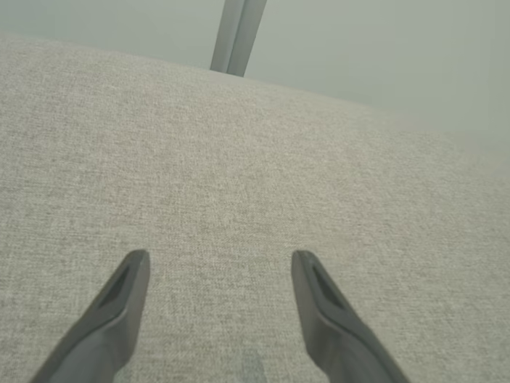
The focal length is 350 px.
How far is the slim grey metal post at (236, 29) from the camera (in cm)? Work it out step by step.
Actual size ≈ 6.8 cm
Endpoints: (219, 26), (256, 34)
Size in pixels = √((256 - 219)² + (34 - 26)²) = 38 px
Distance from the camera = focal length · actual size / size in pixels = 350 · 6.8 / 38 = 62.6 cm
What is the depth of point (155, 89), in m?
0.263
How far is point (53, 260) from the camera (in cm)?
13.8
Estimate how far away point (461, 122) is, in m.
0.803
